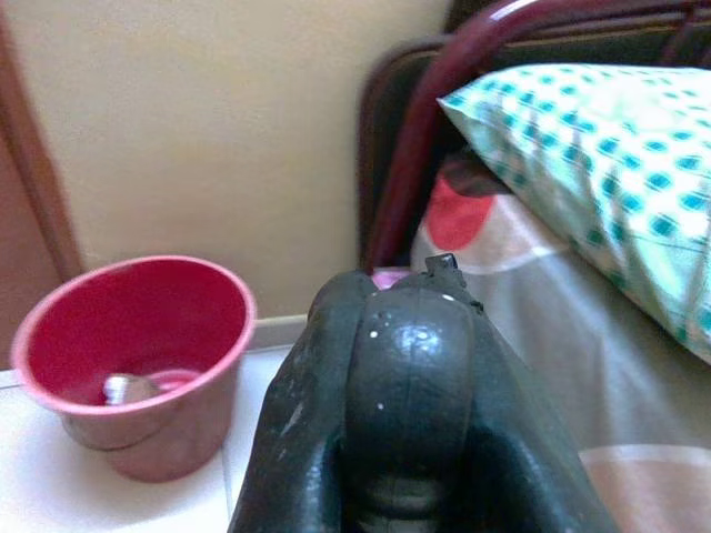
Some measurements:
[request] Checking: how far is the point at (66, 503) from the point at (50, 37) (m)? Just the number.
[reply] 0.667
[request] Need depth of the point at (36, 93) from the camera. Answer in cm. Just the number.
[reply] 54.7
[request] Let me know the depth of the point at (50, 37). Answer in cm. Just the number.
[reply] 51.2
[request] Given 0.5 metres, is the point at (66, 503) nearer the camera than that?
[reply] no
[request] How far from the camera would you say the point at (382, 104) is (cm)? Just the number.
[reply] 61.2
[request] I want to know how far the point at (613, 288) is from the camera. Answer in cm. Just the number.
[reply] 37.5
